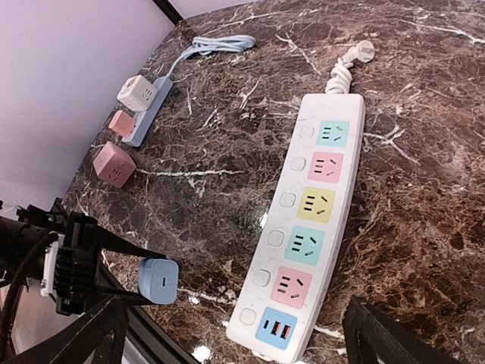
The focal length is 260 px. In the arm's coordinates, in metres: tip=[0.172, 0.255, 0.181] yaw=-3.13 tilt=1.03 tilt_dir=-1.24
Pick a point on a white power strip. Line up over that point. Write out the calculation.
White power strip: at (276, 310)
Going straight down, the gripper lands at: (313, 310)
Offset right in the image ≈ -0.035 m
Offset up in the image ≈ 0.003 m
Image right, in the arm's axes = (cos(yaw), sin(yaw)) = (cos(-3.13), sin(-3.13)) = (-1.000, -0.012)
Image up, in the arm's axes = (-sin(yaw), cos(yaw)) = (0.012, -1.000)
Move = offset right × image right + offset up × image up = -0.035 × (-1.000, -0.012) + 0.003 × (0.012, -1.000) = (0.035, -0.003) m
Goal = tip + move = (0.172, 0.255) + (0.035, -0.003) = (0.207, 0.252) m
Distance to move = √(0.035² + (-0.003)²) = 0.035 m
Lined up before moving (within 0.02 m)? 0.035 ≥ 0.02, so no
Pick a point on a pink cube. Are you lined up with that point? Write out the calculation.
Pink cube: at (115, 166)
Going straight down, the gripper lands at: (313, 310)
Offset right in the image ≈ -0.327 m
Offset up in the image ≈ 0.247 m
Image right, in the arm's axes = (cos(yaw), sin(yaw)) = (cos(-3.13), sin(-3.13)) = (-1.000, -0.012)
Image up, in the arm's axes = (-sin(yaw), cos(yaw)) = (0.012, -1.000)
Move = offset right × image right + offset up × image up = -0.327 × (-1.000, -0.012) + 0.247 × (0.012, -1.000) = (0.330, -0.243) m
Goal = tip + move = (0.172, 0.255) + (0.330, -0.243) = (0.502, 0.012) m
Distance to move = √(0.330² + (-0.243)²) = 0.410 m
Lined up (within 0.02 m)? 0.410 ≥ 0.02, so no
